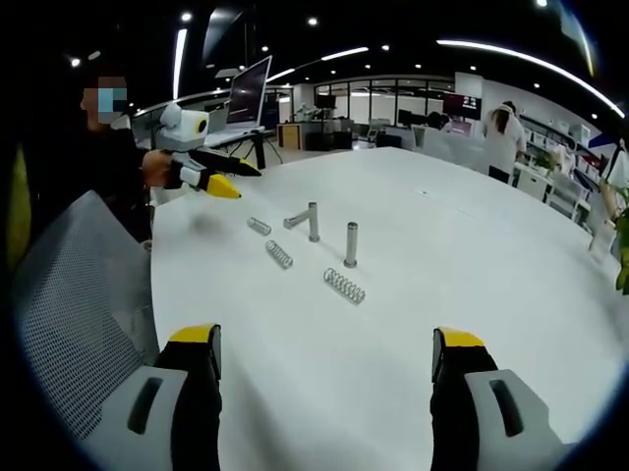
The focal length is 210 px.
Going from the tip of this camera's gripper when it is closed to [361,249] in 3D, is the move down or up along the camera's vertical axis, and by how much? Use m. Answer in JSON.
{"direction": "up", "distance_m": 0.047}

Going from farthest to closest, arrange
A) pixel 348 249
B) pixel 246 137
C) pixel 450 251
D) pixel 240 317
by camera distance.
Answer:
pixel 246 137
pixel 450 251
pixel 348 249
pixel 240 317

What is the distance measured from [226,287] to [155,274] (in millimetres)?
141

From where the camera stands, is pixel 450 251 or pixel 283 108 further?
pixel 283 108

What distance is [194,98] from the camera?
4.290 m

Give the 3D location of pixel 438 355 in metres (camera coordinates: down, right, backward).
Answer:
(0.048, 0.048, -0.066)

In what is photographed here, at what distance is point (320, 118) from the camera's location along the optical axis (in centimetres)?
457.6

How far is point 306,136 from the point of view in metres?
4.579

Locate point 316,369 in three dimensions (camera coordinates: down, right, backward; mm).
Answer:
(110, -4, -150)

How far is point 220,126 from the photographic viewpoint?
14.313 ft

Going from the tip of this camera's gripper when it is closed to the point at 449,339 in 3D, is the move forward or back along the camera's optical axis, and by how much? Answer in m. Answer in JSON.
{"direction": "back", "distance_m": 0.057}

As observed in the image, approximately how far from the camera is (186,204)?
460 millimetres

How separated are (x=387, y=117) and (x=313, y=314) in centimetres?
623.6

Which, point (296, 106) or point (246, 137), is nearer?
point (246, 137)

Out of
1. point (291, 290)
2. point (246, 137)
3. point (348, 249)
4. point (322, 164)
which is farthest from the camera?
point (322, 164)

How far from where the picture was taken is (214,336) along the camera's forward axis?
0.076 metres

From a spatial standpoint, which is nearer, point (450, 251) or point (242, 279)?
point (242, 279)

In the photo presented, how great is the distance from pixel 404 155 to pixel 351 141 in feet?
13.909

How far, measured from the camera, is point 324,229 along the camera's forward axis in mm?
336

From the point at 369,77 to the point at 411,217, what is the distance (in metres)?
6.452

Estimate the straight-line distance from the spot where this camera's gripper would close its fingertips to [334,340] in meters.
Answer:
0.058

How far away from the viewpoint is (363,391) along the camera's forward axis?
5.15 inches

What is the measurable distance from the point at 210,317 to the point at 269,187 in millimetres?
387

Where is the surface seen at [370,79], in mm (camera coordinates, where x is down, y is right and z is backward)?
(-4664, 1400, -4654)

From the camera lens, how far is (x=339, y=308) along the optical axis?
0.206 metres

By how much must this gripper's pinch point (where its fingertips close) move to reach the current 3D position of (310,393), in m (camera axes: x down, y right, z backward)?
(0.061, -0.014, -0.005)

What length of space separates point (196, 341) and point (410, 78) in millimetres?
6530
